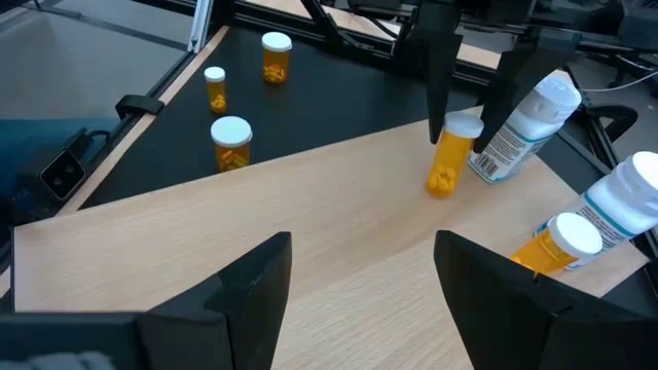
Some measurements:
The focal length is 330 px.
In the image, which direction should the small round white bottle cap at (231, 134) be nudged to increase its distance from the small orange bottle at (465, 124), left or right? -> left
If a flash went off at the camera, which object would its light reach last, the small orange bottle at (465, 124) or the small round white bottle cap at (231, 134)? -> the small round white bottle cap
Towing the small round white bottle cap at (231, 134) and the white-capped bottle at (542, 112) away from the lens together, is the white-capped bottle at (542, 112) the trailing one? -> yes
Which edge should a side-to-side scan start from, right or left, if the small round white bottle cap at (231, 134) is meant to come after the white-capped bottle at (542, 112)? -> right
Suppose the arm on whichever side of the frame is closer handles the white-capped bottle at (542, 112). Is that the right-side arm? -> yes
